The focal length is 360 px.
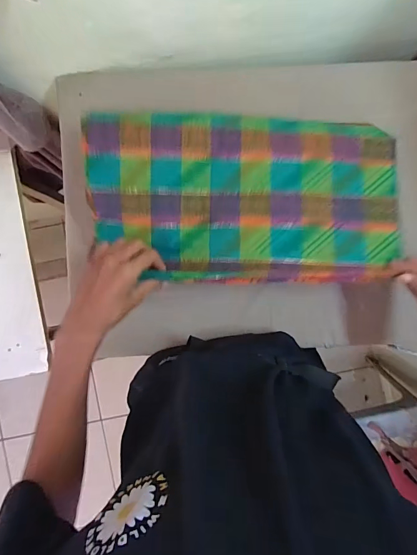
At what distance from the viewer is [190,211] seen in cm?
50.7

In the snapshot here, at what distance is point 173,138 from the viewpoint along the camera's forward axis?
499 mm

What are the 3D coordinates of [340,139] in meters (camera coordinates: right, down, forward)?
(0.186, -0.194, 0.504)

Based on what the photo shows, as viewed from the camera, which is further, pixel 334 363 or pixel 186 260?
pixel 334 363

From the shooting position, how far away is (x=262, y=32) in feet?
1.868

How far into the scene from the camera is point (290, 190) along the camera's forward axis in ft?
1.648

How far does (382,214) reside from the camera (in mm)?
489

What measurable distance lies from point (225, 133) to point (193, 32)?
0.641 ft

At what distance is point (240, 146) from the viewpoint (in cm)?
50.7

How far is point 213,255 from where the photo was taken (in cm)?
50.3

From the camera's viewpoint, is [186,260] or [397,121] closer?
[186,260]

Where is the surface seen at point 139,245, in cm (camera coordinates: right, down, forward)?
(-9.1, -4.2, 47.1)

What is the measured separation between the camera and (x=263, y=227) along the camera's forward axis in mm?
499

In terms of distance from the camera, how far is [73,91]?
0.581 m

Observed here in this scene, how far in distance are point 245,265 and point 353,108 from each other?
1.232 ft

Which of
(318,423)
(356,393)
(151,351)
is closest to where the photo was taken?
(318,423)

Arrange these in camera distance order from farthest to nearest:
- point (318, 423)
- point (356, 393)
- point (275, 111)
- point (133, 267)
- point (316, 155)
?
point (356, 393), point (275, 111), point (316, 155), point (133, 267), point (318, 423)

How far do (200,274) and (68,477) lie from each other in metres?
0.289

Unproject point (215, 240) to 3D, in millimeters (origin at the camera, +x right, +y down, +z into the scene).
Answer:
(9, -52, 504)

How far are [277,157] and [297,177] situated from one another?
40 millimetres

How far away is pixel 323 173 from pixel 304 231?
0.289ft

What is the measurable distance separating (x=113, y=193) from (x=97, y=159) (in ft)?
0.161

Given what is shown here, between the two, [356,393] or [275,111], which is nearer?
[275,111]
